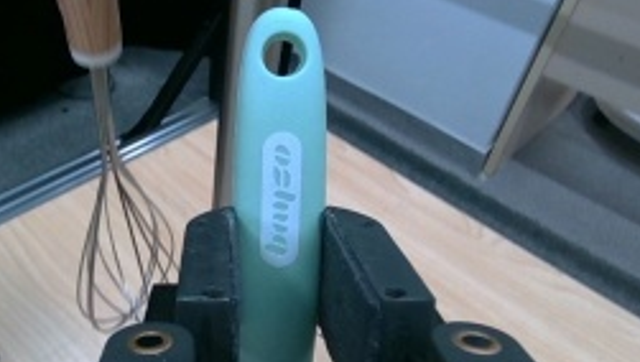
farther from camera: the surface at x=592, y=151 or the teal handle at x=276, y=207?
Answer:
The surface at x=592, y=151.
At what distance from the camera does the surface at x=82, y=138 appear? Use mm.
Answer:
Around 1532 millimeters.
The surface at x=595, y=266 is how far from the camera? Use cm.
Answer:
Around 142.2 centimeters.
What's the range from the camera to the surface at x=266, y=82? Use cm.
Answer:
Around 9.4 centimeters.
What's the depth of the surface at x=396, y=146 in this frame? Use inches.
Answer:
Around 65.6 inches.
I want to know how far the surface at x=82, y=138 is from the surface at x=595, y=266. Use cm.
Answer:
Around 137.6 centimeters.
